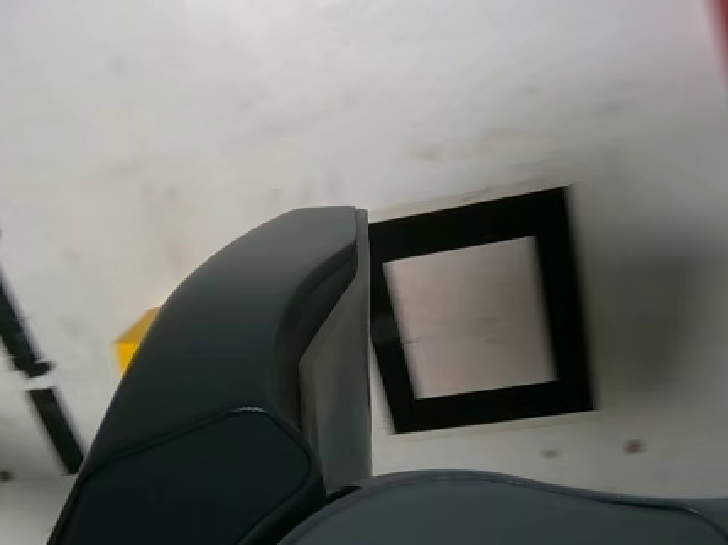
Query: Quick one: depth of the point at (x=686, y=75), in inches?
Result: Around 9.4 inches.
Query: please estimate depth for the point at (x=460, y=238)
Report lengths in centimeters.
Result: Maybe 27.7 centimeters.
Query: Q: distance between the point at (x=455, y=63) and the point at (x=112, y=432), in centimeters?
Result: Best guess: 21.2 centimeters.
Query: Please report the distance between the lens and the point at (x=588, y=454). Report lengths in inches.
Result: Around 12.0 inches.
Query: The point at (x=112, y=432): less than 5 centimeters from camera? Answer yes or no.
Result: no
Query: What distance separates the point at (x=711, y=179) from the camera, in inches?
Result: About 9.9 inches from the camera.
